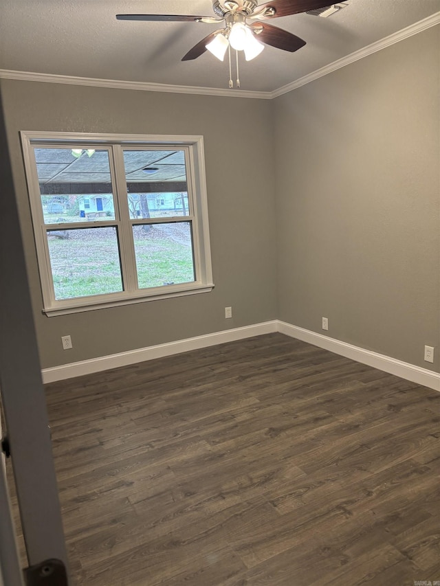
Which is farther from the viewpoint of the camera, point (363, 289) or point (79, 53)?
point (363, 289)

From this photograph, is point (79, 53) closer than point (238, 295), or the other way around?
point (79, 53)

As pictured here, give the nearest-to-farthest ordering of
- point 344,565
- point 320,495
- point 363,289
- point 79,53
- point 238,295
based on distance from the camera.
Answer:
point 344,565 < point 320,495 < point 79,53 < point 363,289 < point 238,295

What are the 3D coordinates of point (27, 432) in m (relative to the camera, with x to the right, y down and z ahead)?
(-0.23, 0.16, 0.48)

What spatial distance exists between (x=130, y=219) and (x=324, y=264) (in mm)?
1980

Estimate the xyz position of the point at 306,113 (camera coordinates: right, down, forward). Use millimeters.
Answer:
(851, -1770, 4043)

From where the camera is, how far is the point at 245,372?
3756mm

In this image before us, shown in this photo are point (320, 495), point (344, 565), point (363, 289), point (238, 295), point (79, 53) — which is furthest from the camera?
point (238, 295)

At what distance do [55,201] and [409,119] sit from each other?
3.02m

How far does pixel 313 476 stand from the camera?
226cm

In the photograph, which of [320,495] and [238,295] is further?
[238,295]

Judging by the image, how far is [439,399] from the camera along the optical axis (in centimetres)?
302

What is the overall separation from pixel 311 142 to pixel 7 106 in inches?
107

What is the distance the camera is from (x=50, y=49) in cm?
290

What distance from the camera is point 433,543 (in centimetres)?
176

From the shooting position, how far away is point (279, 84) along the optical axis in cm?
410

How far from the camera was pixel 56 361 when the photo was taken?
12.4 ft

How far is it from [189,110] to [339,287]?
2285mm

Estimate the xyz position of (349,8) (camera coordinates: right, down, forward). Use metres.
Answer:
(0.81, -1.78, 2.56)

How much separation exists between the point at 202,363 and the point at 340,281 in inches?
61.4

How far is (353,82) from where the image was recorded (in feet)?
11.4

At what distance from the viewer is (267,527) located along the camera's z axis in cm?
192

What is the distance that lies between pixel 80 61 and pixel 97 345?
2.43 metres
